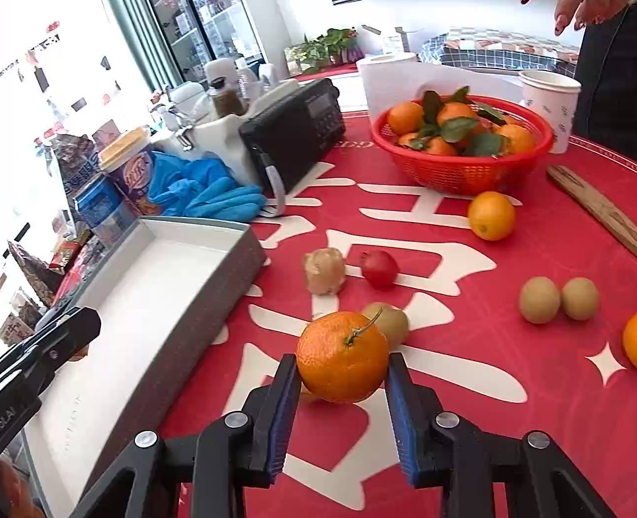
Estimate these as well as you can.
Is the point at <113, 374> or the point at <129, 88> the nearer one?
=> Closer: the point at <113, 374>
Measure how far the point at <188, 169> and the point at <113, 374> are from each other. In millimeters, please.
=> Close to 240 millimeters.
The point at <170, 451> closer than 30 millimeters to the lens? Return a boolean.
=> False
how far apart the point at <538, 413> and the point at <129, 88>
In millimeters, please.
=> roughly 2993 millimeters
